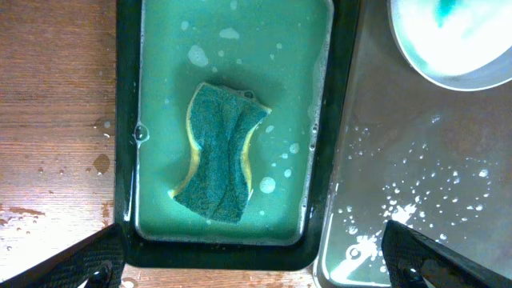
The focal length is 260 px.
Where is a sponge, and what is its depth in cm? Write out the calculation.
Location: (220, 156)
Edge pixels: (203, 216), (234, 89)
Span in pixels = √((234 - 203)² + (216 - 89)²) = 131 px
Real span ≈ 11.8 cm
Distance from the camera = focal length · real span / span in pixels = 260 · 11.8 / 131 = 23.4 cm
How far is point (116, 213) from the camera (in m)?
0.233
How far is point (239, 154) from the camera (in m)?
0.237
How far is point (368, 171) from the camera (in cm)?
28.2
